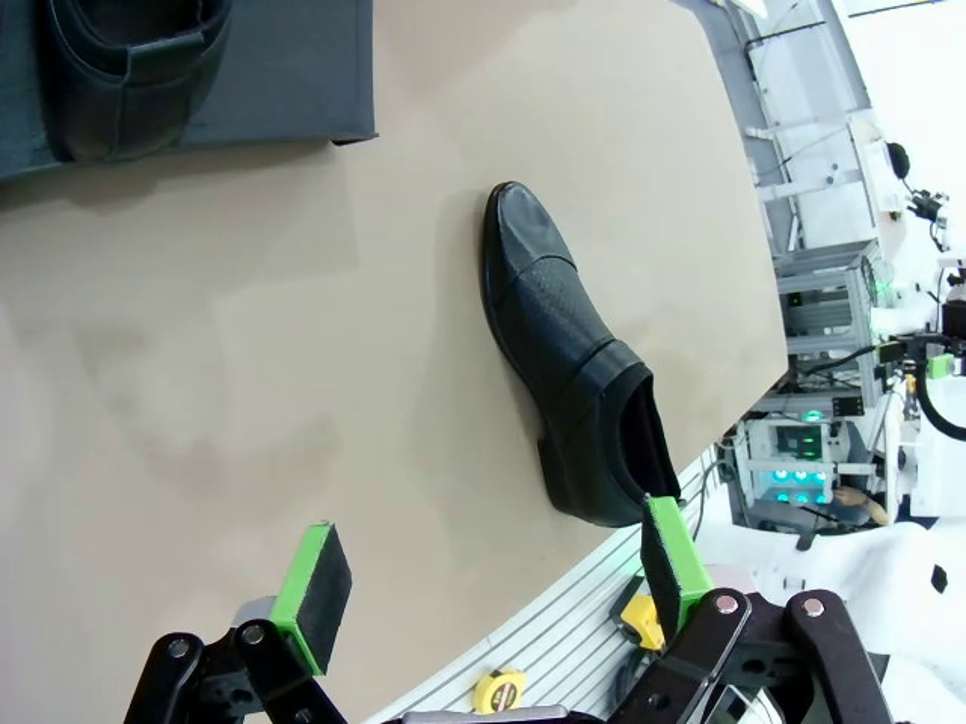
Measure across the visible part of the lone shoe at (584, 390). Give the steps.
True span ≈ 26.7 cm
Edges: (513, 183), (631, 525)
Apparent span = √((631 − 513)² + (525 − 183)²) = 362 px
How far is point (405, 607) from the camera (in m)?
0.348
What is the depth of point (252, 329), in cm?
29.3
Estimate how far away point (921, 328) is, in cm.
169.5
